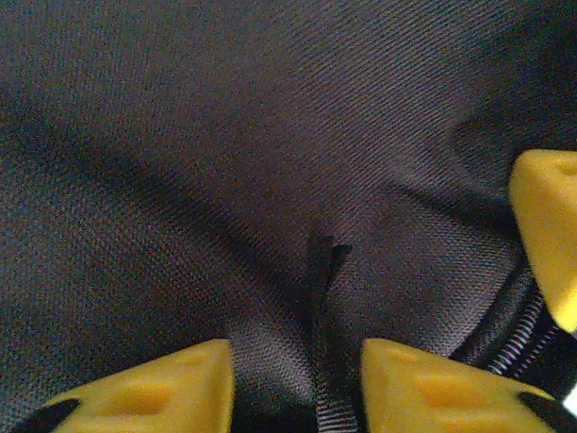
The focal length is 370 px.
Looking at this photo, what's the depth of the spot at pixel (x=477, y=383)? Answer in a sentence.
That's 6.7 centimeters.

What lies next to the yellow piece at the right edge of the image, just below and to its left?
A strip of zip teeth lies next to the yellow piece.

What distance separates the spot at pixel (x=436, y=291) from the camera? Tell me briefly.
11.0 centimeters.

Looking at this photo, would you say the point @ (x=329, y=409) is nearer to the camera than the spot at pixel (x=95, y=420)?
No

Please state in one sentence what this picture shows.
The picture shows a close view of black woven fabric with zip teeth visible near the lower right, and yellow gripper fingers at the bottom edge.

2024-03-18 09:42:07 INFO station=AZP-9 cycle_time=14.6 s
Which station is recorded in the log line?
The station recorded is AZP-9.

